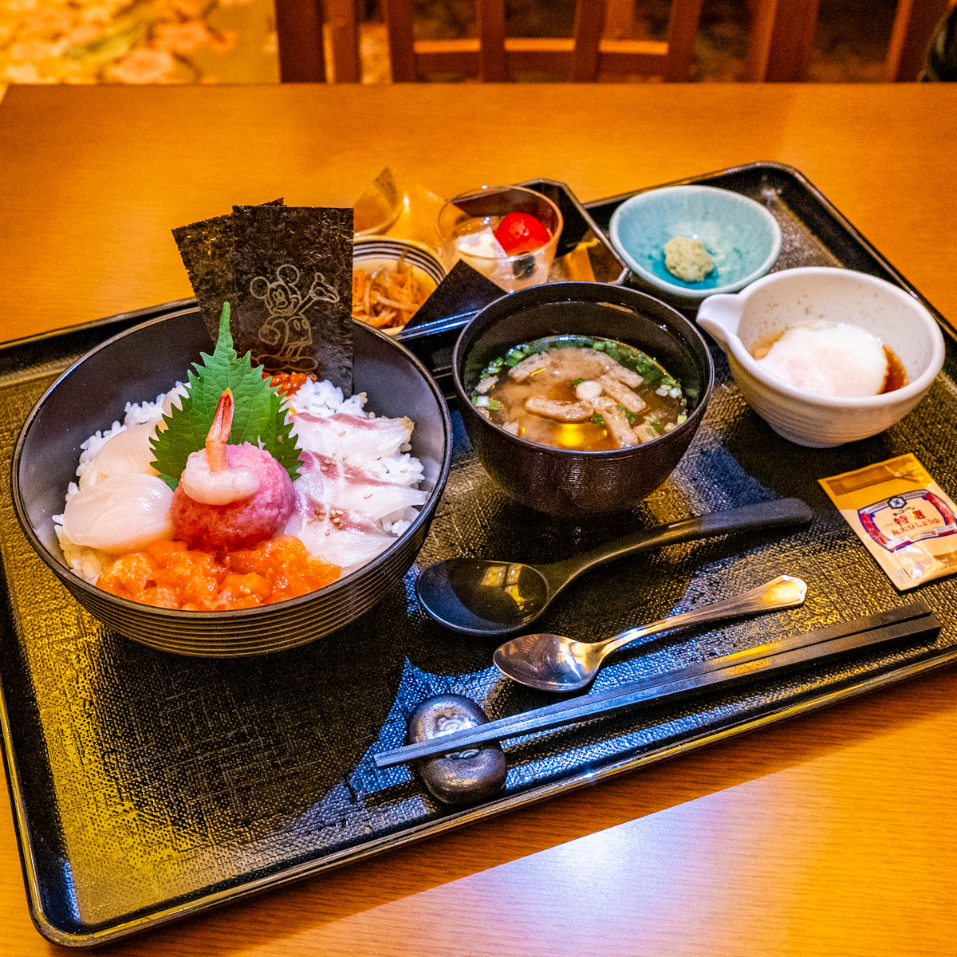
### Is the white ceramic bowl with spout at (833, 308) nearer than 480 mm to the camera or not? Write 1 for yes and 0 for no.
0

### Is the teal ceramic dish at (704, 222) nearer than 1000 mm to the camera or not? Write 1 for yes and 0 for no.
1

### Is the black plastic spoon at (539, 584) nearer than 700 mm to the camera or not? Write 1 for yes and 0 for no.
1

